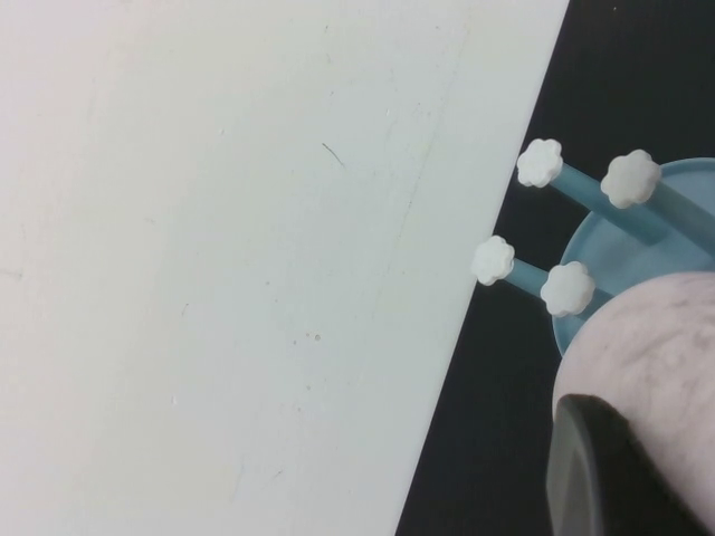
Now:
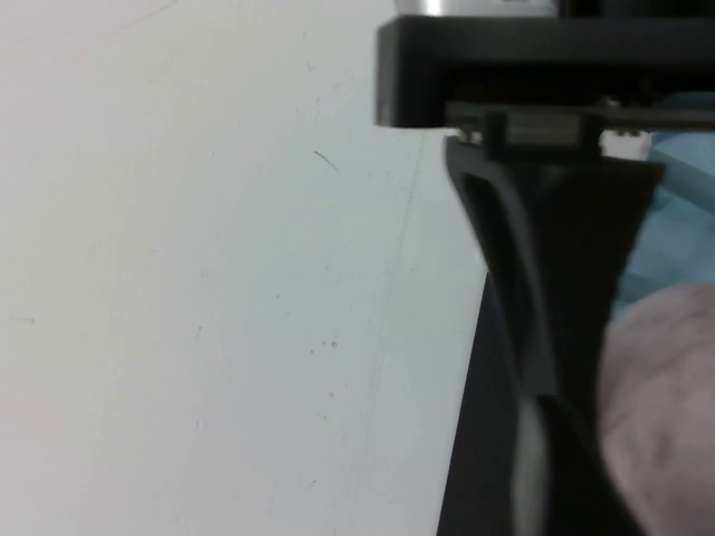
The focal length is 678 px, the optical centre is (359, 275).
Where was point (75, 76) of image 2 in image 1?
[94, 35]
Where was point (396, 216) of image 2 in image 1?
[394, 218]
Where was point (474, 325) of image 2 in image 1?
[456, 336]
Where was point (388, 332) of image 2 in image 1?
[372, 332]
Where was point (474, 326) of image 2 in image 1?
[456, 337]
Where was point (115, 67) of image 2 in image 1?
[135, 32]
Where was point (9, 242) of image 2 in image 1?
[6, 194]
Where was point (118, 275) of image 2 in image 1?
[112, 241]
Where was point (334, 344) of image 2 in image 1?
[317, 337]
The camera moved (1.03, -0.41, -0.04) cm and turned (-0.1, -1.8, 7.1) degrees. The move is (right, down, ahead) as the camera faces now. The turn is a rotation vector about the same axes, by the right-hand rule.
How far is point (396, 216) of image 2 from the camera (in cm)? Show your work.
Same point in image 1: (394, 218)
Lens distortion: small
Corrected for the turn = (394, 218) rotated by (0.1, 1.8, -7.1) degrees = (408, 211)
Disparity in x = 408 - 396 = 12 px
Pixels from centre = 408 - 359 = 49 px
Depth = (focal length * move right - pixels from centre * move ahead) / disparity = (678 * 1.03 - 49 * (-0.04)) / 12 = (698.34 - (-1.96)) / 12 = 700.3 / 12 = 58.4 cm
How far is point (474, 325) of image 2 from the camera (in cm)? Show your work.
Same point in image 1: (456, 336)
Lens distortion: small
Corrected for the turn = (456, 336) rotated by (0.1, 1.8, -7.1) degrees = (485, 321)
Disparity in x = 485 - 474 = 11 px
Pixels from centre = 485 - 359 = 126 px
Depth = (focal length * move right - pixels from centre * move ahead) / disparity = (678 * 1.03 - 126 * (-0.04)) / 11 = (698.34 - (-5.04)) / 11 = 703.38 / 11 = 63.9 cm
